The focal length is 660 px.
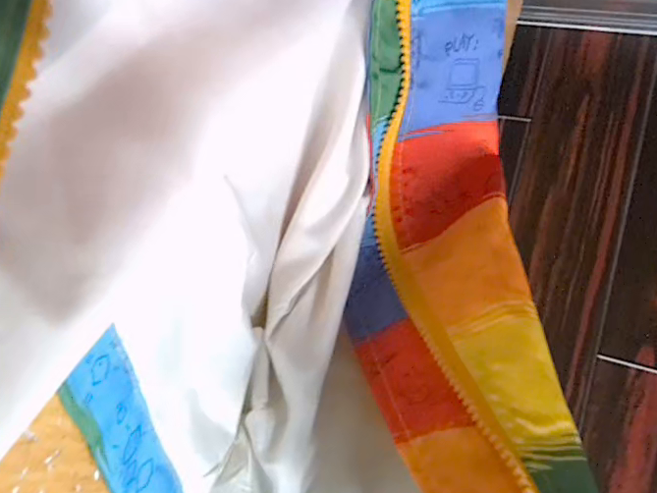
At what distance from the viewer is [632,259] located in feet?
2.318

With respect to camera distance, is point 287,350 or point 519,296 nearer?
point 287,350

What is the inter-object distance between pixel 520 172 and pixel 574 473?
1.761 feet

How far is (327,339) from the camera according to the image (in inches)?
10.36

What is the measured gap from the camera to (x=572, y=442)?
26.5cm

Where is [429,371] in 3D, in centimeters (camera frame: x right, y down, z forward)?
(3.9, 4.7, 27.5)

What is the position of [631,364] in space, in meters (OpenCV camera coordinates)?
(0.282, 0.105, 0.680)

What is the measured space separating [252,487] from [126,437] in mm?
82

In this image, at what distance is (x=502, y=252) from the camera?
31.2cm

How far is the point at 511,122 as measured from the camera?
0.777 metres

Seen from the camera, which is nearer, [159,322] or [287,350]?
[159,322]

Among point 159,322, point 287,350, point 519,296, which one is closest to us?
point 159,322

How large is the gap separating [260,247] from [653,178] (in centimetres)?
59.6

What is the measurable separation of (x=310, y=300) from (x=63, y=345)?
0.141m

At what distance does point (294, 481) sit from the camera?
261mm

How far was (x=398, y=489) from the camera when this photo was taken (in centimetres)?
26.4

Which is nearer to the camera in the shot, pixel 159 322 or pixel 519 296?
pixel 159 322

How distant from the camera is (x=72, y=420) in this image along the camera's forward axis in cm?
17.0

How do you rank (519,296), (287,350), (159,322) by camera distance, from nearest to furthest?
(159,322)
(287,350)
(519,296)

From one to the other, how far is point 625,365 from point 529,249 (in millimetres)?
136

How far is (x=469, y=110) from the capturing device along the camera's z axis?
33.8 cm

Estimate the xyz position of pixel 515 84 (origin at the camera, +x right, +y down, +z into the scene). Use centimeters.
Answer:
(20.6, -17.2, 79.0)

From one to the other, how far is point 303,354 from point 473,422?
68 millimetres
